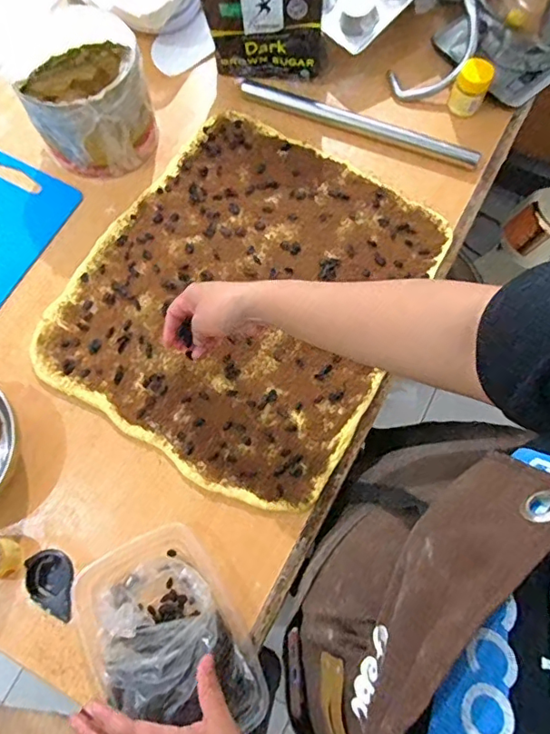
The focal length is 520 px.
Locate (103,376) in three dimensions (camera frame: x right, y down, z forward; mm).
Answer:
(-208, 12, 632)

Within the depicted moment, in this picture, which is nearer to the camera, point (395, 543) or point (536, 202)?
point (395, 543)

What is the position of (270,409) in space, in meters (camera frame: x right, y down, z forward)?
(-0.005, 0.050, 0.615)

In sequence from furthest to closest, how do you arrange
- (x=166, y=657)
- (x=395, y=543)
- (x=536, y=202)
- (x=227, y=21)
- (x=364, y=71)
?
(x=536, y=202) > (x=364, y=71) > (x=227, y=21) > (x=166, y=657) > (x=395, y=543)

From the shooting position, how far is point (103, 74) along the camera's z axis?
666 mm

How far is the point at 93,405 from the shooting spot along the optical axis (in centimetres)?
62.3

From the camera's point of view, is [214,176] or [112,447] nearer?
[112,447]

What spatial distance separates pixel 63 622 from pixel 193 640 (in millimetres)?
150

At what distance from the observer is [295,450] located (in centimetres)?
60.4

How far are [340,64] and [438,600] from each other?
73.1cm

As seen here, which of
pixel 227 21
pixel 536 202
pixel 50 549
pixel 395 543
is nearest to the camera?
pixel 395 543

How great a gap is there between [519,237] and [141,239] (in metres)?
0.799

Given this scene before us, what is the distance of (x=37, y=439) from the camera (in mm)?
617

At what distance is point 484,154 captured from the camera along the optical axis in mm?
719

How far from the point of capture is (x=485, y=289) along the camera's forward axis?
0.390m

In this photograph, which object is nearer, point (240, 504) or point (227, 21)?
point (240, 504)

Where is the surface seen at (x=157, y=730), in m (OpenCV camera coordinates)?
(-0.096, 0.297, 0.427)

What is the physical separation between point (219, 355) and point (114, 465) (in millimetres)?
178

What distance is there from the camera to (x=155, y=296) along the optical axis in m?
0.663

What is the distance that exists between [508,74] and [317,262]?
1.349 ft

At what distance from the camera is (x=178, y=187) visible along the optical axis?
704 mm

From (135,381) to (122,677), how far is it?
12.13 inches

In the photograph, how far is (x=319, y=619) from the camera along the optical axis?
402 millimetres
